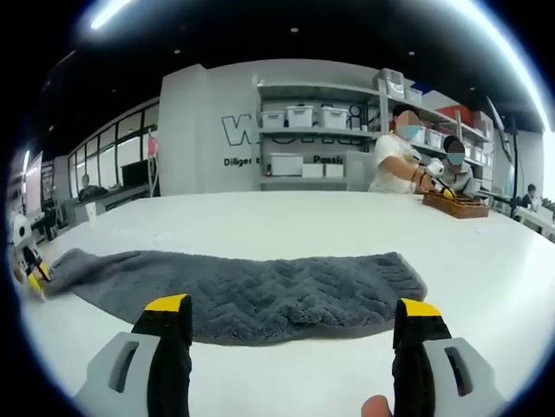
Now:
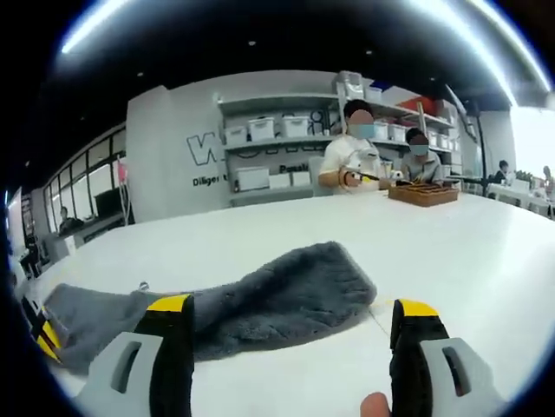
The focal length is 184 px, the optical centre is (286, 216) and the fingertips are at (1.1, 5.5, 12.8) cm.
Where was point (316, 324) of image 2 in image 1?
[369, 313]
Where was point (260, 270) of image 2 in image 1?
[305, 260]
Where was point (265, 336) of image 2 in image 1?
[318, 319]
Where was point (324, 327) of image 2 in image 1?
[377, 317]
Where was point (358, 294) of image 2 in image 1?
[411, 292]
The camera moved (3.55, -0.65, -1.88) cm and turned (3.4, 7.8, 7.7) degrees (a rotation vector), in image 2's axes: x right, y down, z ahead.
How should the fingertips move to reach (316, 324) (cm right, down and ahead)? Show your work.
Match in image 1: (369, 313)
Lens distortion: too large to triangulate
Estimated depth ≈ 17.2 cm
Right of the camera ≈ 3.2 cm
Down from the camera ≈ 11.6 cm
Offset = (right, down, depth) - fingertips = (3.2, 11.6, 17.2) - (1.1, 5.5, 12.8) = (2.1, 6.1, 4.4) cm
If I closed now, would that point be between the fingertips? no
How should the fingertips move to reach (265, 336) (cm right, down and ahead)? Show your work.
Match in image 1: (318, 319)
Lens distortion: too large to triangulate
Estimated depth ≈ 16.3 cm
Right of the camera ≈ -2.2 cm
Down from the camera ≈ 12.6 cm
Offset = (right, down, depth) - fingertips = (-2.2, 12.6, 16.3) - (1.1, 5.5, 12.8) = (-3.3, 7.1, 3.5) cm
If I closed now, would that point be between the fingertips? no
